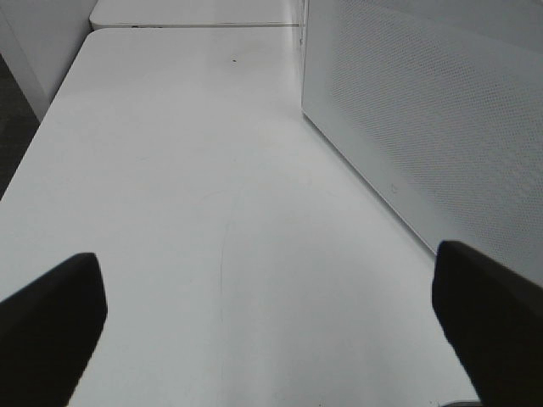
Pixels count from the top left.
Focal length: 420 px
In this image, which is closer: point column 404, row 140 or point column 78, row 172?
point column 404, row 140
Relative to point column 23, row 387, how far back does point column 359, row 395 sit? (Unit: centimetres) Just the number.
24.5
depth of point column 461, row 147
(Unit: centimetres) Just the number.
32.0
Between point column 404, row 140 and point column 78, row 172, what's the distance? (Unit: centimetres) Just the number.
36.1
Estimate the camera's range to point column 224, row 342. (Unit: centimetres) Just the number.
35.6
